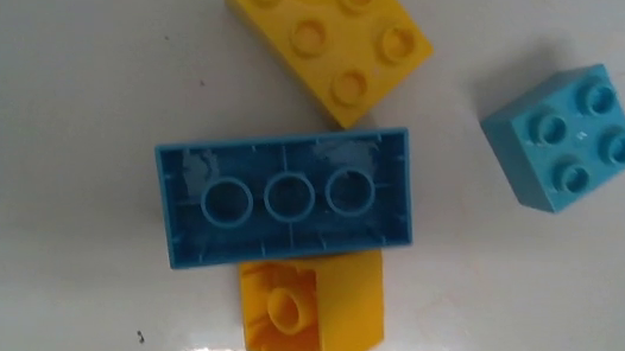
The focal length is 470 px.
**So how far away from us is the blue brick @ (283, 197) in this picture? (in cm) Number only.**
12.2

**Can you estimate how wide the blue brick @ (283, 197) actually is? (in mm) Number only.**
30

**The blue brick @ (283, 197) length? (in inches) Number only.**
2.5

